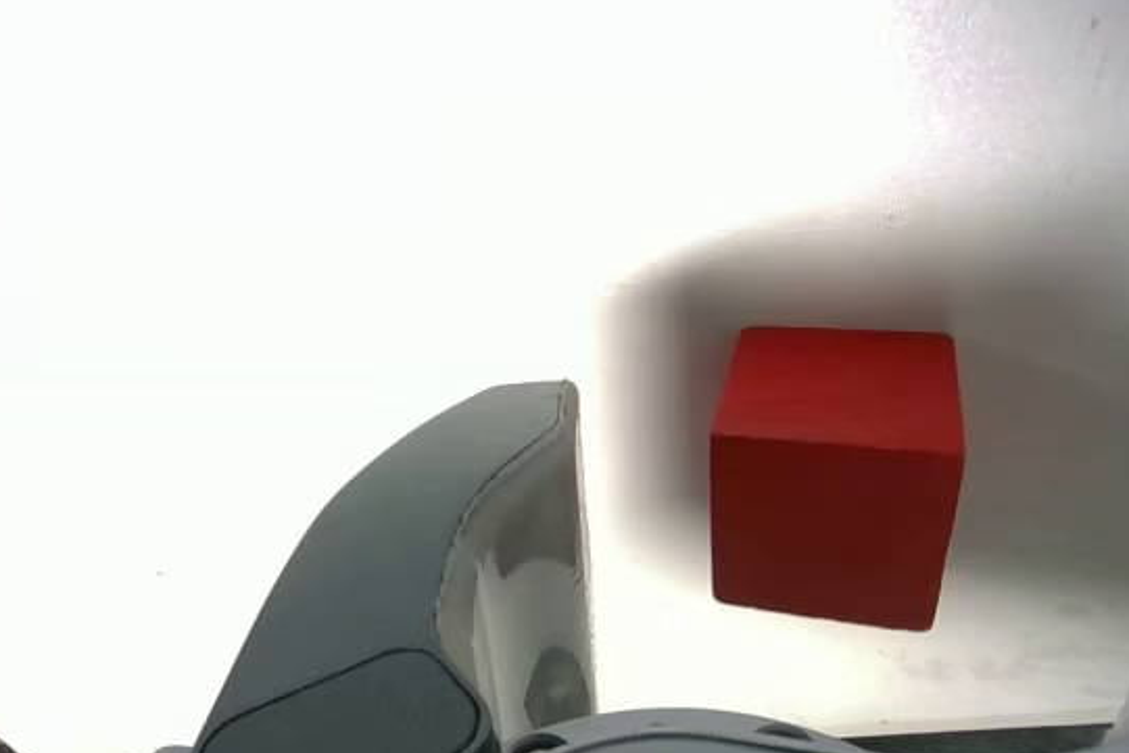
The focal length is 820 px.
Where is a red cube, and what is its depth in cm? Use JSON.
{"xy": [835, 443], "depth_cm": 13.0}
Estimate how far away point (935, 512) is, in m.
0.130
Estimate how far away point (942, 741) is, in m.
0.220
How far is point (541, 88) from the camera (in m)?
0.149
